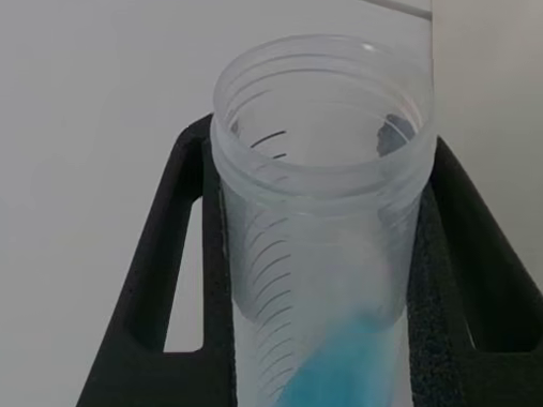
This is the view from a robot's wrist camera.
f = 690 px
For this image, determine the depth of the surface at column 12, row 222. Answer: 302 mm
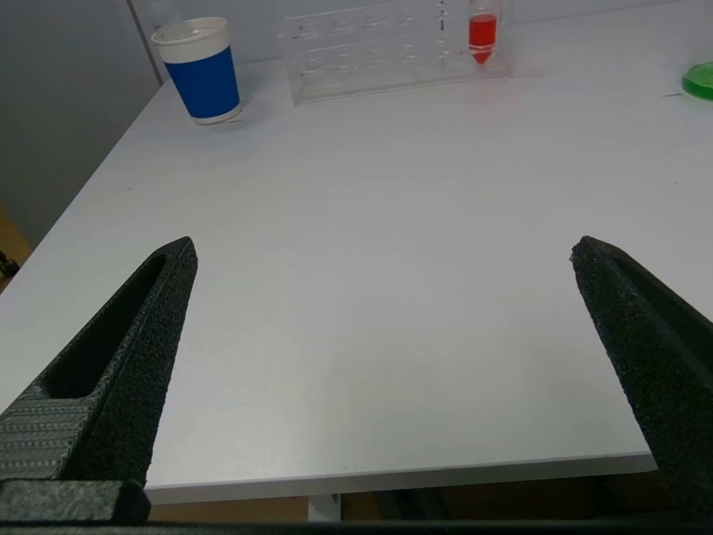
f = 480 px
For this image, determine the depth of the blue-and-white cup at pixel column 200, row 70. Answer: 481 mm
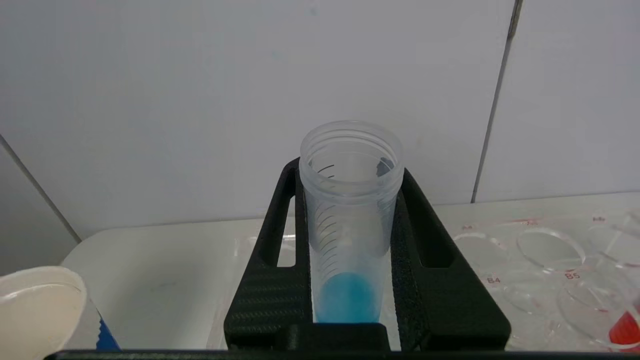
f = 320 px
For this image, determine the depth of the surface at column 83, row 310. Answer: 149 mm
